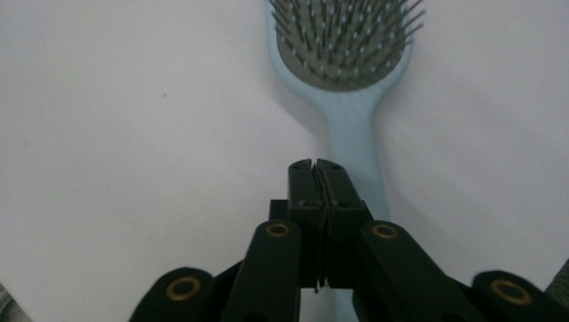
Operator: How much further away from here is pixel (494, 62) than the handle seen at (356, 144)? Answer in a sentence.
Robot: Taking the handle seen at (356, 144) as the reference, pixel (494, 62) is farther away by 42 mm.
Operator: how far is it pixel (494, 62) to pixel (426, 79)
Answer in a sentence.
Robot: The real-world distance between pixel (494, 62) and pixel (426, 79) is approximately 37 mm.
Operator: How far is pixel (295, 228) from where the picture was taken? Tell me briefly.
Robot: By my estimate, pixel (295, 228) is 70 mm from the camera.
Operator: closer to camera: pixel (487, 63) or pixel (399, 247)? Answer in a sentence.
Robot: Out of pixel (487, 63) and pixel (399, 247), closest to the camera is pixel (399, 247).
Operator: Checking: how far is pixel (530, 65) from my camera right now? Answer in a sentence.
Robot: From the viewpoint of this photo, pixel (530, 65) is 149 mm away.
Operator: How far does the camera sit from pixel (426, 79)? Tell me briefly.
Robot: Pixel (426, 79) is at a depth of 150 mm.
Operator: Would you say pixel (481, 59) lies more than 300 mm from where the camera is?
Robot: No.
